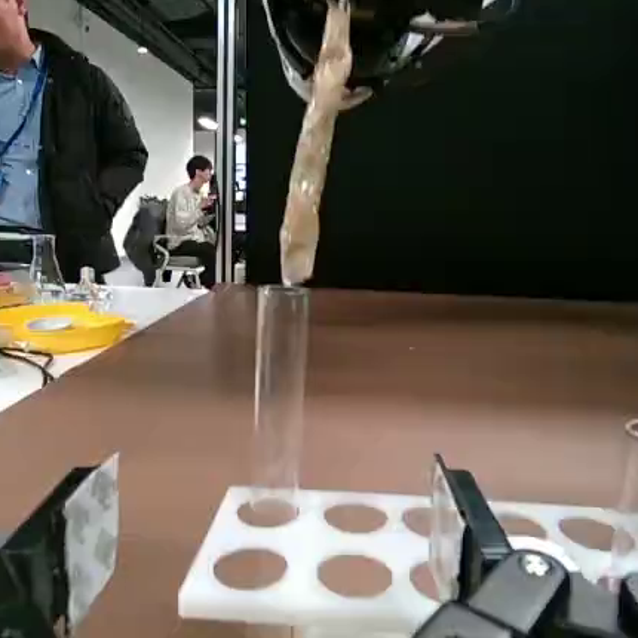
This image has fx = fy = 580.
Question: How far does the TCP still need to travel forward to reach the level of the test tube near (281, 307) in mm?
Answer: 58 mm

Question: Is the robot's tool lined up with the test tube near (281, 307), allowing 17 mm of error?
Answer: No

